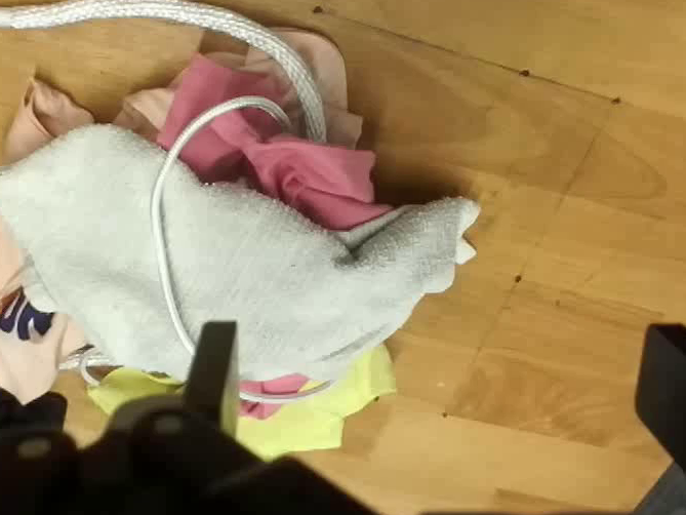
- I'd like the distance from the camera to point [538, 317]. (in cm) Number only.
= 62.0
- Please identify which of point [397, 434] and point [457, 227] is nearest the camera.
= point [457, 227]
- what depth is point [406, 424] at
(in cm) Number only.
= 67.9
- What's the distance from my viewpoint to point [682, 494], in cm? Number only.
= 198.4
